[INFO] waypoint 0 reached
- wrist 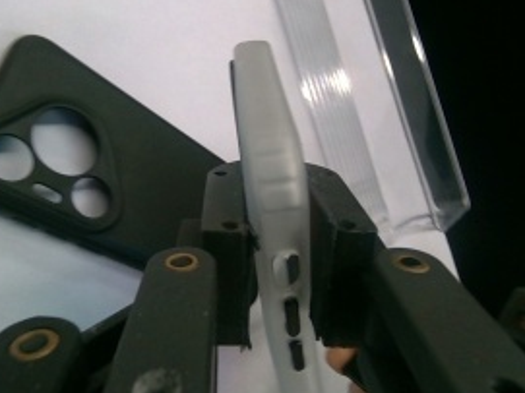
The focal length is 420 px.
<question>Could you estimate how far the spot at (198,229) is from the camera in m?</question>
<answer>Estimated at 0.092 m.</answer>
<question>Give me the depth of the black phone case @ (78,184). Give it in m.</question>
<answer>Depth: 0.172 m.</answer>
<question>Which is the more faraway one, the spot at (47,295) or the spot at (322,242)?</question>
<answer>The more distant is the spot at (47,295).</answer>
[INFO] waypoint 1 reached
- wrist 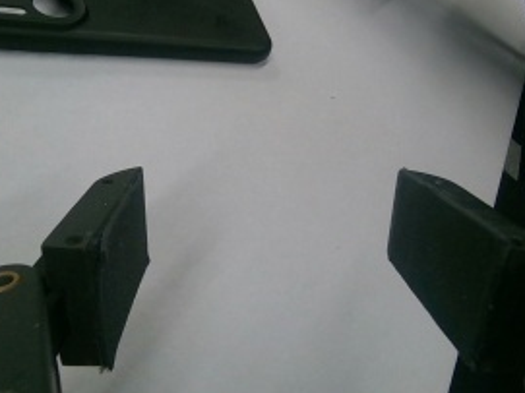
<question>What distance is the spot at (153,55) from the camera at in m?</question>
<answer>Its depth is about 0.204 m.</answer>
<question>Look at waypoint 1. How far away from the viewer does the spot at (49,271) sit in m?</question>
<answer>Depth: 0.069 m.</answer>
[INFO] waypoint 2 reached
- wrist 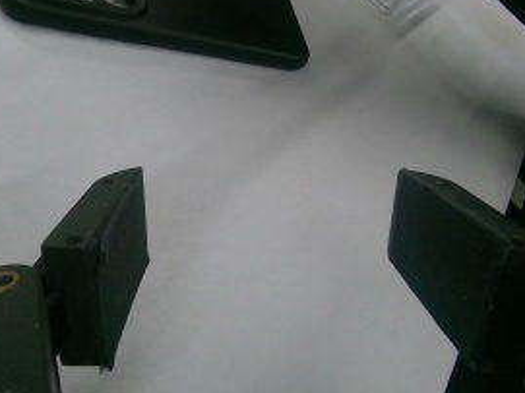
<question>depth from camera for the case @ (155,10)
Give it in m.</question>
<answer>I'd say 0.205 m.</answer>
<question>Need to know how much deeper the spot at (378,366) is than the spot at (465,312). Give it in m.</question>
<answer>0.101 m farther.</answer>
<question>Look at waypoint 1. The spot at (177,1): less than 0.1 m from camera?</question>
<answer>no</answer>
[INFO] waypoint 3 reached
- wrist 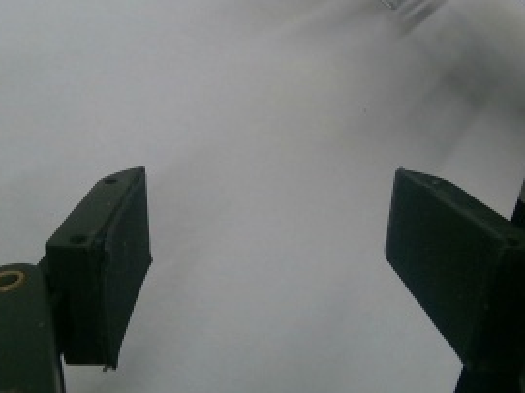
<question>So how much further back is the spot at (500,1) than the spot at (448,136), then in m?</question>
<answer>0.159 m more distance.</answer>
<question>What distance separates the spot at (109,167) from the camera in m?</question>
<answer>About 0.167 m.</answer>
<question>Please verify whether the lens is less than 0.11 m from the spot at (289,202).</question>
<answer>no</answer>
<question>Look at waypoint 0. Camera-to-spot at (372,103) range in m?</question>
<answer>About 0.452 m.</answer>
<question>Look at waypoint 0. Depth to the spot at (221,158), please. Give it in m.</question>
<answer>0.257 m, roughly.</answer>
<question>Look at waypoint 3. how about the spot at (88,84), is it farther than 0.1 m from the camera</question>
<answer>yes</answer>
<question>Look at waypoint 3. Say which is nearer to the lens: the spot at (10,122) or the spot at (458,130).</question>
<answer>The nearer one is the spot at (10,122).</answer>
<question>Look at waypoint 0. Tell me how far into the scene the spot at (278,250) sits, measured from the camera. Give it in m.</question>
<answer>That's 0.088 m.</answer>
